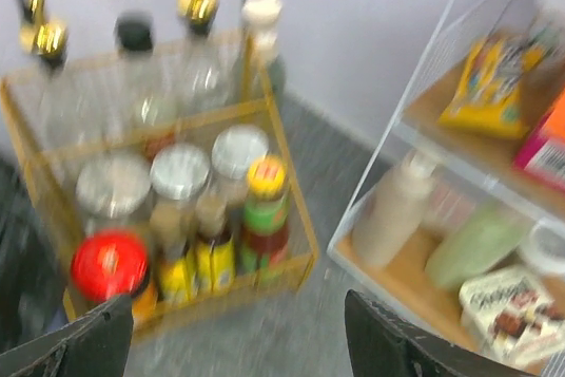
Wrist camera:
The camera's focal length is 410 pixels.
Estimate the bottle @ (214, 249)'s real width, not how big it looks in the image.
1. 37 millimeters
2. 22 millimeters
1
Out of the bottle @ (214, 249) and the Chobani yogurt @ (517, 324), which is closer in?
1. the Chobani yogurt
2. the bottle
2
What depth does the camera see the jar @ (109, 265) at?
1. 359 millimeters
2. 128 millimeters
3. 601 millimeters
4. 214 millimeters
1
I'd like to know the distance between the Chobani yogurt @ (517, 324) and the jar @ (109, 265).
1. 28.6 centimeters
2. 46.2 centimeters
2
